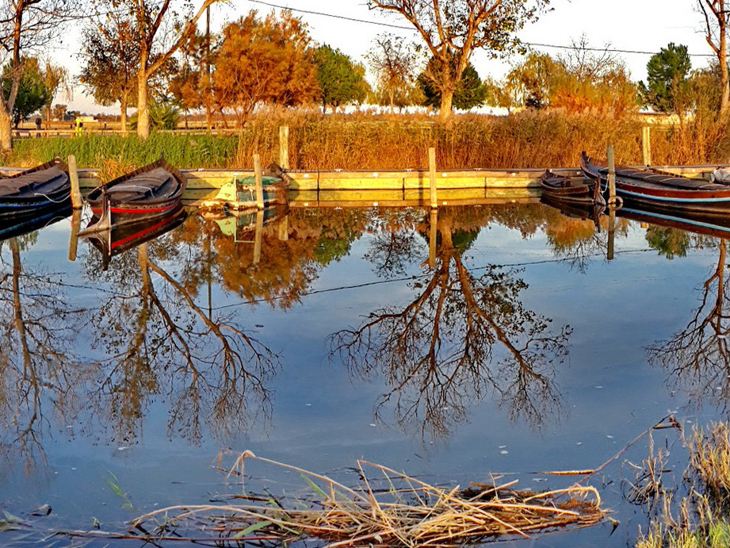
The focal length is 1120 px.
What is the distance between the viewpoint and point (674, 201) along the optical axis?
2575cm

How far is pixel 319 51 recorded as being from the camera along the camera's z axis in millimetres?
68736

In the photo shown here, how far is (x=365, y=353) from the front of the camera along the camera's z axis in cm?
1108

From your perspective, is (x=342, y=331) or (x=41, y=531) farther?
(x=342, y=331)

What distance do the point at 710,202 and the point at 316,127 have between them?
11.9m

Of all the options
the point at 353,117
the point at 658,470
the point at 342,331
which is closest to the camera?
the point at 658,470

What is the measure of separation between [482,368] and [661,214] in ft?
56.1

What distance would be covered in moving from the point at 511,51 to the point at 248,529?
37538 millimetres

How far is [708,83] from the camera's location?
42053 mm

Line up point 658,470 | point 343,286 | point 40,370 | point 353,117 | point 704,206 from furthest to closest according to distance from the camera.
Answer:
point 353,117 → point 704,206 → point 343,286 → point 40,370 → point 658,470

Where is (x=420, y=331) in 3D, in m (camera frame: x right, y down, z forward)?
(0.58, 0.62, 12.19)

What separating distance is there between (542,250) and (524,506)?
13.3 m

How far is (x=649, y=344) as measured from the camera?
11.7 m

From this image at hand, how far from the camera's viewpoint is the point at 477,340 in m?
11.8

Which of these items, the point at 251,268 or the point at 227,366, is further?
the point at 251,268

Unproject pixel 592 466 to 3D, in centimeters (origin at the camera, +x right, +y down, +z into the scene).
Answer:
(150, 128, 764)

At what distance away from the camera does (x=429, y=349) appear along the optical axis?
37.2ft

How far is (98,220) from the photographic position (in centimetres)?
2229

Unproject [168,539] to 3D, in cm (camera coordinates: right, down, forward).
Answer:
(-110, 148, 619)

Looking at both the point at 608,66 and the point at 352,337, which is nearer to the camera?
the point at 352,337

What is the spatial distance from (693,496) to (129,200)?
667 inches

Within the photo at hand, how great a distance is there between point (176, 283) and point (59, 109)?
208ft

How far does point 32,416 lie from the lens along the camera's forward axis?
8.55m
